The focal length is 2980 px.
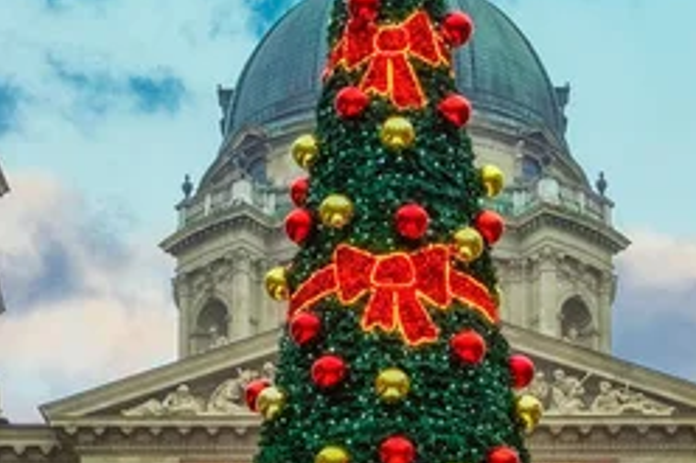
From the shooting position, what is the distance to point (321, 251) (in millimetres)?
25839

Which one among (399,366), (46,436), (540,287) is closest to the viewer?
(399,366)

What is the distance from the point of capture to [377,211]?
25.6 m

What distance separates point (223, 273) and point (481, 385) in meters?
52.3

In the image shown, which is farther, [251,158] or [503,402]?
[251,158]

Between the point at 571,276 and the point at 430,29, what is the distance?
51.8 metres

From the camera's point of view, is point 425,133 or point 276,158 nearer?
point 425,133

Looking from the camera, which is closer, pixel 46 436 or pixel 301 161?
pixel 301 161

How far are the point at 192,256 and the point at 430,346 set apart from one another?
53613 mm

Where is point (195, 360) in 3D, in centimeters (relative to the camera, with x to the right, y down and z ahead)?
(-319, 270, 6247)

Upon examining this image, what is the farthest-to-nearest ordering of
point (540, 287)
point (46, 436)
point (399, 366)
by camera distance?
1. point (540, 287)
2. point (46, 436)
3. point (399, 366)

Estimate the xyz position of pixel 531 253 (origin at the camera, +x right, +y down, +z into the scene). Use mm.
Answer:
(4767, 583, 77241)

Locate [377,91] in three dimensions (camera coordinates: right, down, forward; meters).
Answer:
(0.26, -1.23, 26.12)

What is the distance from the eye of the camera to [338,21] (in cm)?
2690

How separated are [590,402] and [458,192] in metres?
37.1

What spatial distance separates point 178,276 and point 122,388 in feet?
56.3

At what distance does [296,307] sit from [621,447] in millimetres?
37514

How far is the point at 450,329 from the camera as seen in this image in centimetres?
2539

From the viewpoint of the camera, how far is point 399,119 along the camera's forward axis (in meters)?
25.8

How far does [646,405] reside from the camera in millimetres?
62413

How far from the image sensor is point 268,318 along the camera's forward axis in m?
76.3

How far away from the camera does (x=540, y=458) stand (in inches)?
2467
